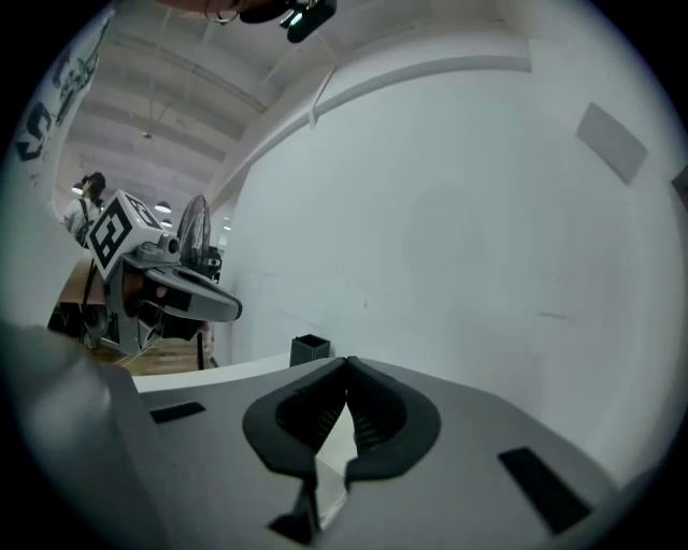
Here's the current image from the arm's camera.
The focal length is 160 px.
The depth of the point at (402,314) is 40.8 cm.
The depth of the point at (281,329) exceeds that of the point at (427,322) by 31.8 cm.
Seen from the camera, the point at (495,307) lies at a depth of 28.6 cm.
